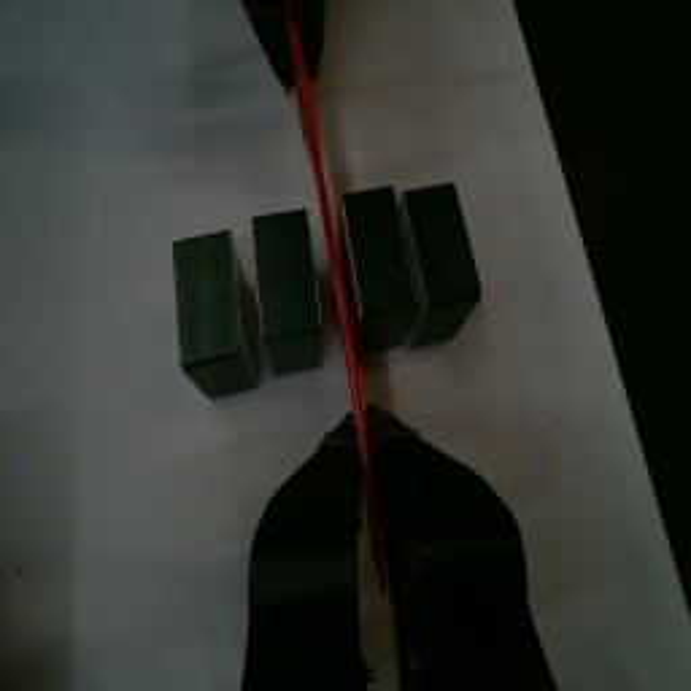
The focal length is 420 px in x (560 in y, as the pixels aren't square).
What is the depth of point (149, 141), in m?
0.169
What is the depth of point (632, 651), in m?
0.126
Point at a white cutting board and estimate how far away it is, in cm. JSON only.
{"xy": [136, 163], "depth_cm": 16.7}
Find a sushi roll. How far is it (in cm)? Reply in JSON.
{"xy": [222, 314], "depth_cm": 11.8}
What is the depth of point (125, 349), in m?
0.148
